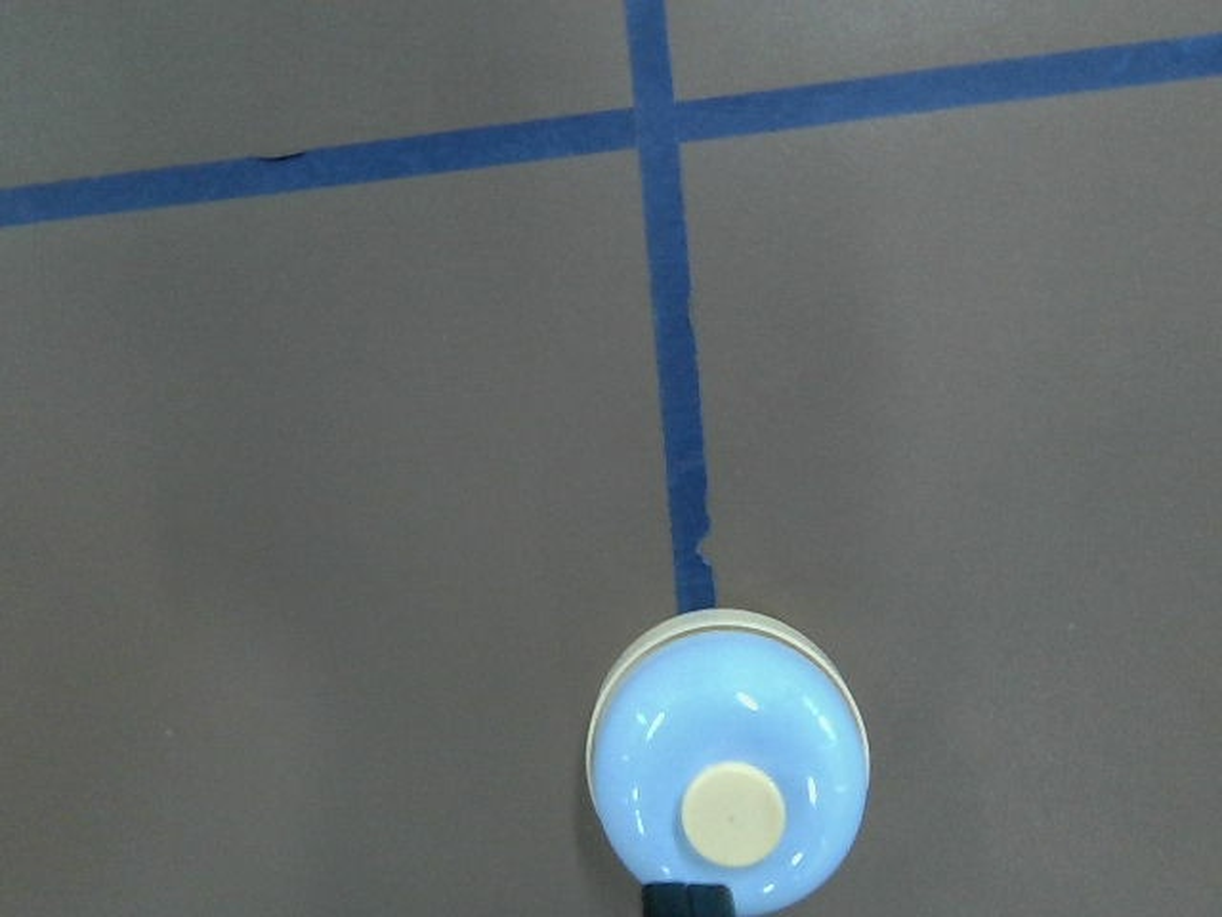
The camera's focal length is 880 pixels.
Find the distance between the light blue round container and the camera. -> 7.2 inches
